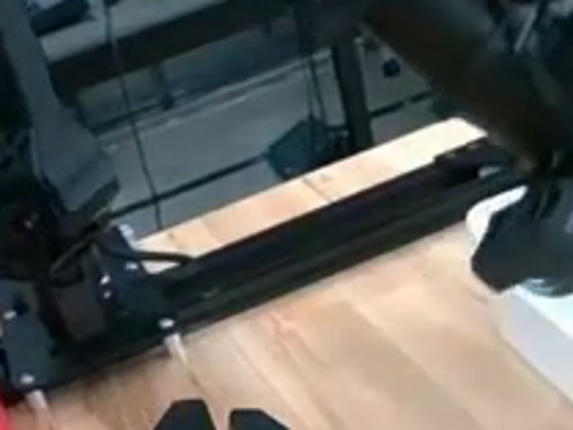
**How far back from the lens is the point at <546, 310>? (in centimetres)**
Looks like 49.6 cm.

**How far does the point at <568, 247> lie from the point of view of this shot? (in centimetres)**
39.9 cm, roughly.

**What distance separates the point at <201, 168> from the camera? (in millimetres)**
The point at <201, 168> sits about 3206 mm away.

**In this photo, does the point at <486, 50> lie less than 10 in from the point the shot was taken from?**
No

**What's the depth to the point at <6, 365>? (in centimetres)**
64.1 cm.

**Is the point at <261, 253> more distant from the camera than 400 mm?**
Yes

